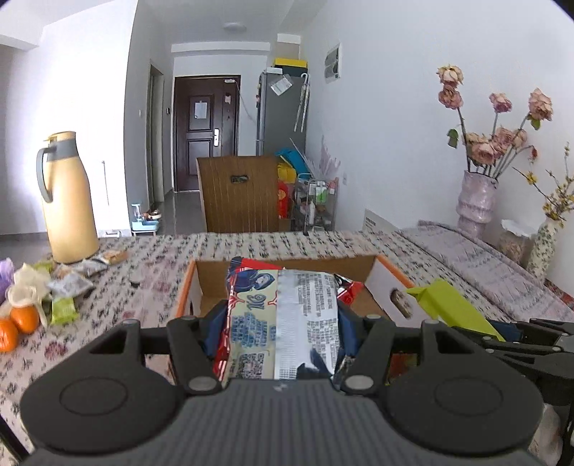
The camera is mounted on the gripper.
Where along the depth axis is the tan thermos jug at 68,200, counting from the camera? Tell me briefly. Around 46 centimetres.
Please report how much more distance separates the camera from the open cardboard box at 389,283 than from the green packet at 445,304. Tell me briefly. 21 centimetres, approximately.
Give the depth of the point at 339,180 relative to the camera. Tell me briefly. Looks like 212 centimetres.
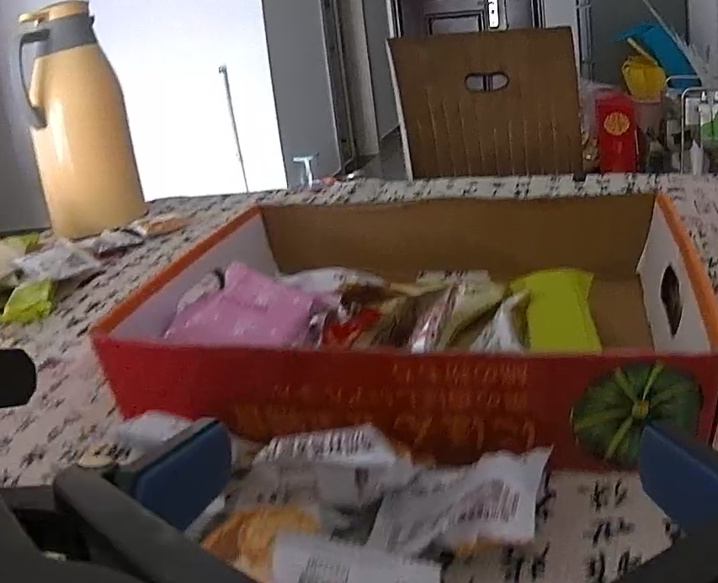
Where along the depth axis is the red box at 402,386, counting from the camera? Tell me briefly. Around 28 centimetres.
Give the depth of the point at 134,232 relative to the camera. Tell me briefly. Looks like 73 centimetres.
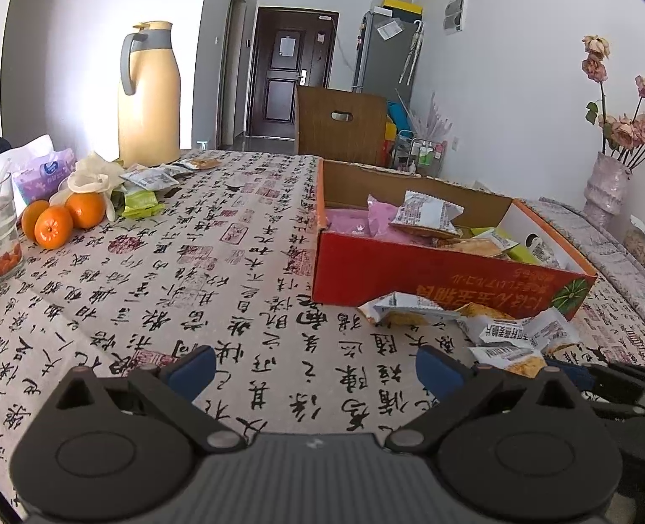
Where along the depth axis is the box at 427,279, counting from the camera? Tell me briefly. Around 25 centimetres.
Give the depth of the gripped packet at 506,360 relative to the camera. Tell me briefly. Looks like 19 centimetres.
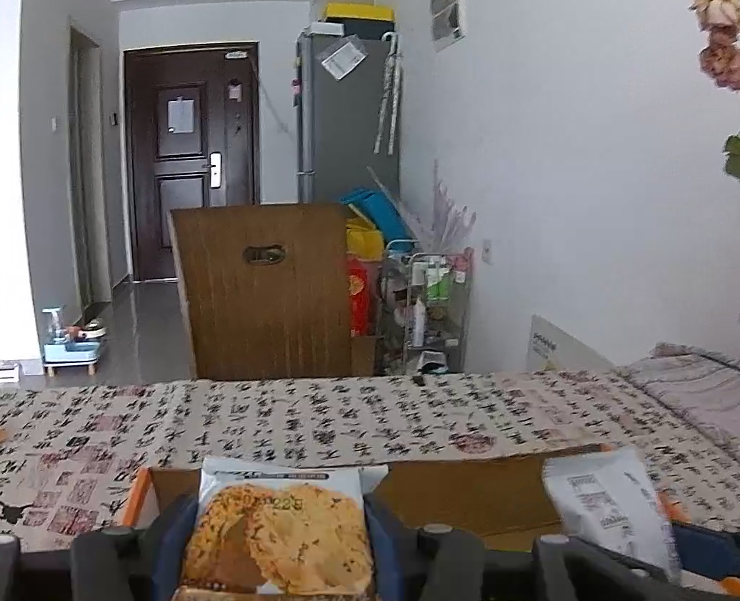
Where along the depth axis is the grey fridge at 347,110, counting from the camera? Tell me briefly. Around 291 centimetres.
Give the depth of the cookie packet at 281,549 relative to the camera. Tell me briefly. Looks like 12 centimetres.
